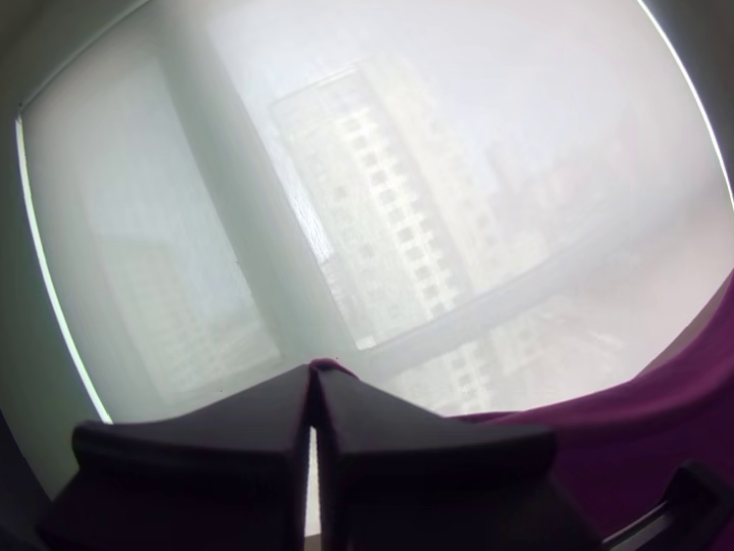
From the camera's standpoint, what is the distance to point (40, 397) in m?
0.62

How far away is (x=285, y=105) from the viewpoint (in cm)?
61.3

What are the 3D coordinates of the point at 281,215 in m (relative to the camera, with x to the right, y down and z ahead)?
(-0.154, -0.110, 0.625)

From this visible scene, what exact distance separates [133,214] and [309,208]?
1.249 feet

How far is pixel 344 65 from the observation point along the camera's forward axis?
61.3 cm

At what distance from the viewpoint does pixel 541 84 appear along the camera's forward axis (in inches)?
24.99

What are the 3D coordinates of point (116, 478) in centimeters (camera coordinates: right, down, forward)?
(-3.3, 2.9, 3.3)

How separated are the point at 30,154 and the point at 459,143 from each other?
1.09 metres

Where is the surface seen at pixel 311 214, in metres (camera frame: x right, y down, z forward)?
(-0.100, -0.111, 0.628)

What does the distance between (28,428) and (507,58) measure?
1.66m

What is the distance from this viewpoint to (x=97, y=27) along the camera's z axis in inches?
21.92

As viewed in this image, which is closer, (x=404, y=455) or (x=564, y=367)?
(x=404, y=455)

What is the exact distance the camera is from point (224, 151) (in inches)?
24.13

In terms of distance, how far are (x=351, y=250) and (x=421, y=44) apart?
46.3 centimetres

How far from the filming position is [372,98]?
0.62 metres

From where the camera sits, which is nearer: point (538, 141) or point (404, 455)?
point (404, 455)

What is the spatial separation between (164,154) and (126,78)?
0.26 meters

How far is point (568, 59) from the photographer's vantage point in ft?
2.06

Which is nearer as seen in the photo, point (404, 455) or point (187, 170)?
point (404, 455)

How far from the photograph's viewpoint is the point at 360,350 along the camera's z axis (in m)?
0.65

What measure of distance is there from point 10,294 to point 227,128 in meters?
0.81
